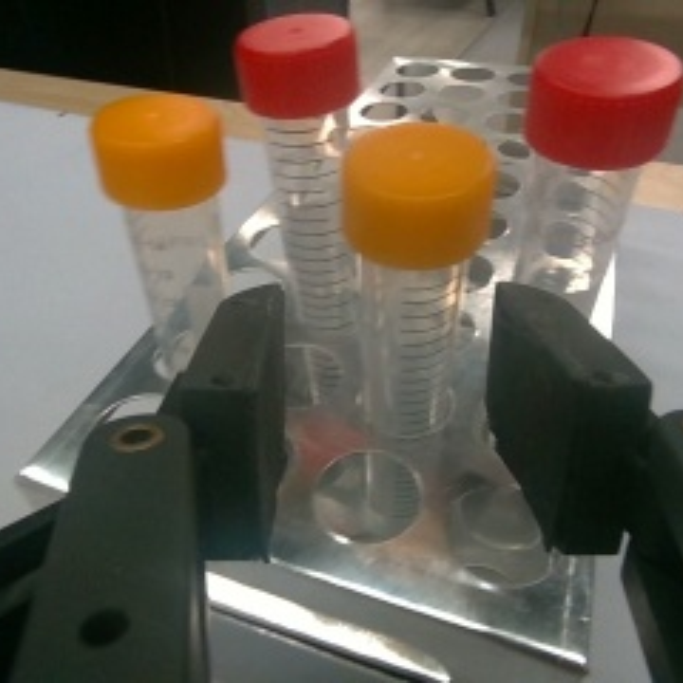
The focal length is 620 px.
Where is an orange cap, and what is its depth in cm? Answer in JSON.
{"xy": [157, 132], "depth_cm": 9.4}
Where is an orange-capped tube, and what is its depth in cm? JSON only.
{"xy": [416, 163], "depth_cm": 8.1}
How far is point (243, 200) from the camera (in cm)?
33.3
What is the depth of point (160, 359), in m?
0.133
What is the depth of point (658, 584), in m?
0.071
